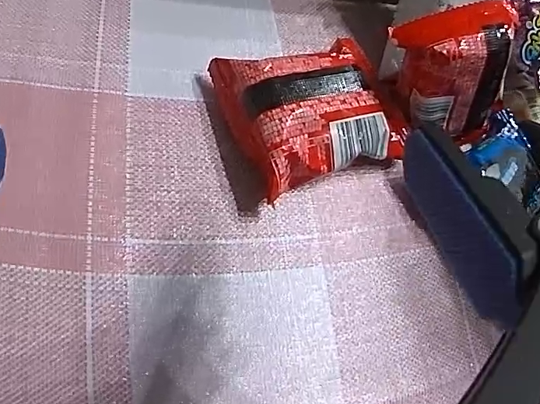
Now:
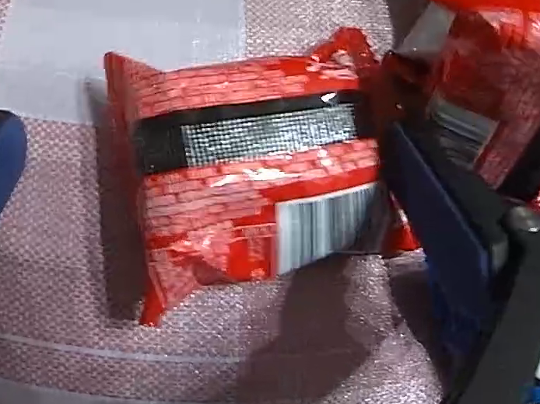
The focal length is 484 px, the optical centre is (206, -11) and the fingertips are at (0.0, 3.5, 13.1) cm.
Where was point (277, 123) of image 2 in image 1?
[323, 80]
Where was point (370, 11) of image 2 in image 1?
[352, 32]
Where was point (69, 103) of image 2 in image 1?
[186, 89]
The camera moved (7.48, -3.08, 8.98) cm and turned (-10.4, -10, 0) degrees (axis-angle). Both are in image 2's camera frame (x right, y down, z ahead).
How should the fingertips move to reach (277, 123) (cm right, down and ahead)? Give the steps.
Same point in image 1: (323, 80)
Lens distortion: small
Without the rotation = (323, 80) rotated by (10.4, 10, 0) degrees = (414, -6)
Parallax in x = 414 - 277 = 137 px
Pixels from centre = 414 - 206 = 208 px
Depth = (focal length * move right - pixels from centre * move ahead) / parallax = (484 * 7.48 - 208 * 8.98) / 137 = (3620.32 - 1867.84) / 137 = 1752.48 / 137 = 12.8 cm
Right of the camera ~ 2.0 cm
Down from the camera ~ 3.7 cm
From the fingertips = (right, down, depth) - fingertips = (2.0, 3.7, 12.8) - (0.0, 3.5, 13.1) = (2.0, 0.2, -0.3) cm
Between the fingers? yes
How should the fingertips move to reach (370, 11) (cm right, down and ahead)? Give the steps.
Same point in image 1: (352, 32)
Lens distortion: small
Without the rotation = (352, 32) rotated by (10.4, 10, 0) degrees = (451, -56)
Parallax in x = 451 - 370 = 81 px
Pixels from centre = 451 - 206 = 245 px
Depth = (focal length * move right - pixels from centre * move ahead) / parallax = (484 * 7.48 - 245 * 8.98) / 81 = (3620.32 - 2200.1) / 81 = 1420.22 / 81 = 17.5 cm
Right of the camera ~ 6.2 cm
Down from the camera ~ 0.8 cm
From the fingertips = (right, down, depth) - fingertips = (6.2, 0.8, 17.5) - (0.0, 3.5, 13.1) = (6.2, -2.7, 4.4) cm
Between the fingers? no
